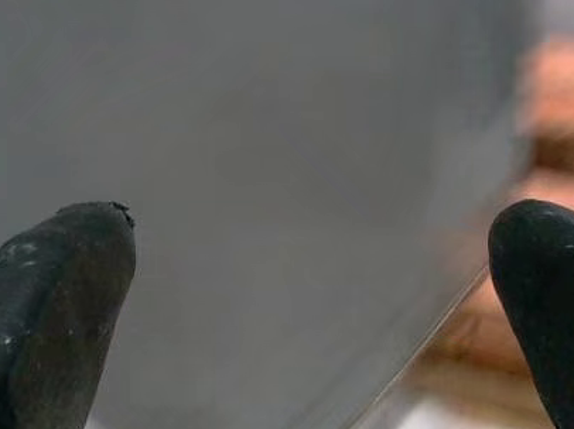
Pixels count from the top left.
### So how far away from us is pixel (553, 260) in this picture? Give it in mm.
79 millimeters

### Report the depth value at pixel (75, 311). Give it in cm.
7.3 centimeters

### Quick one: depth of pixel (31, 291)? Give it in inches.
2.6 inches

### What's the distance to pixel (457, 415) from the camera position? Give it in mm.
800 millimeters

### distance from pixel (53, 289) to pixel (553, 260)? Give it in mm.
65 millimeters

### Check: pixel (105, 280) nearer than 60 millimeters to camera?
no

